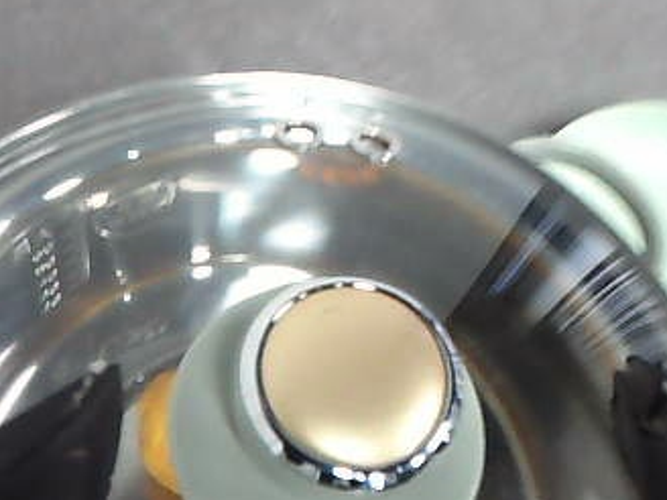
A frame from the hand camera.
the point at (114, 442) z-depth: 0.128 meters
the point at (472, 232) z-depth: 0.304 meters
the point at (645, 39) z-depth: 0.543 meters
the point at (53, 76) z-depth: 0.448 meters
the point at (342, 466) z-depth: 0.180 meters
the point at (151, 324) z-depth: 0.319 meters
